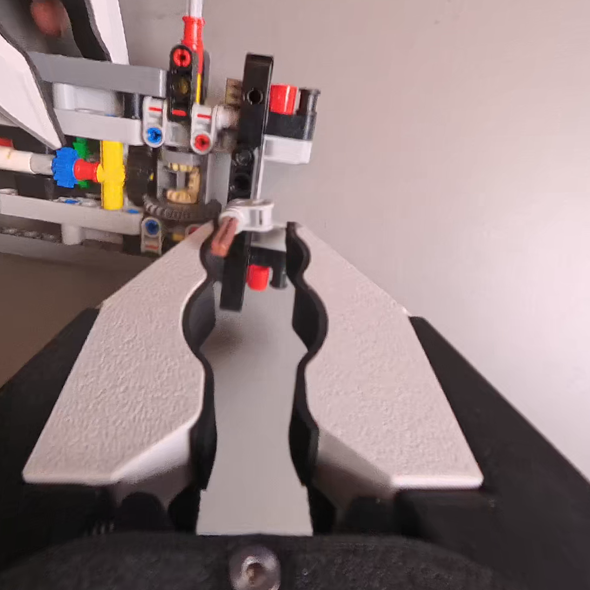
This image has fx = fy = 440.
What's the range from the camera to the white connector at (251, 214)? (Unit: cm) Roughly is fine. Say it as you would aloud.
twelve centimetres
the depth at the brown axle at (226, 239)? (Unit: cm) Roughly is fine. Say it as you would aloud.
twelve centimetres
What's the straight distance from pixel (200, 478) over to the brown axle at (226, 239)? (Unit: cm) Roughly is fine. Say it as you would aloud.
six centimetres
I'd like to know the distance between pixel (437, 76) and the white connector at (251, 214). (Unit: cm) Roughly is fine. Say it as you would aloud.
ten centimetres
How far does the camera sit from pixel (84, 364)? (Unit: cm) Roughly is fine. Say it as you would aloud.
eight centimetres
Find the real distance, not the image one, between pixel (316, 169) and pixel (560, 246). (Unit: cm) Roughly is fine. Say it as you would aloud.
ten centimetres
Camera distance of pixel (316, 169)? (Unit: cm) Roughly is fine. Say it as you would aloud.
eighteen centimetres
